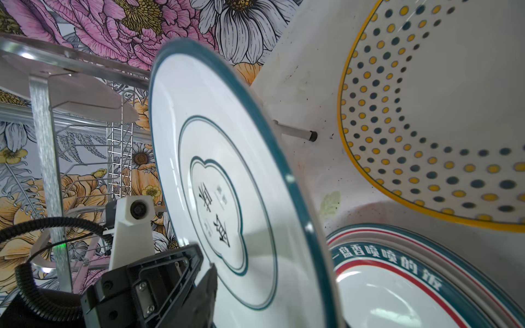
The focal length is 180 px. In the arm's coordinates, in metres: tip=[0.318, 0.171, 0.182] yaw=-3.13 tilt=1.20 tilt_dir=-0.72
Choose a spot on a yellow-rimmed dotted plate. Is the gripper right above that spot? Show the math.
Yellow-rimmed dotted plate: pixel (431, 114)
Spot straight below the gripper: (406, 252)
Offset right in the picture ≈ 0.030 m
Offset up in the picture ≈ 0.111 m
Picture right, in the arm's axes = (cos(yaw), sin(yaw)) = (cos(-3.13), sin(-3.13)) = (-1.000, -0.012)
Picture up, in the arm's axes = (-sin(yaw), cos(yaw)) = (0.012, -1.000)
Move = offset right × picture right + offset up × picture up = 0.030 × (-1.000, -0.012) + 0.111 × (0.012, -1.000) = (-0.029, -0.111) m
Target = tip + move = (0.318, 0.171) + (-0.029, -0.111) = (0.289, 0.060) m
Length of the move = √((-0.029)² + (-0.111)²) = 0.115 m
Lined up (within 0.02 m)? 0.115 ≥ 0.02, so no
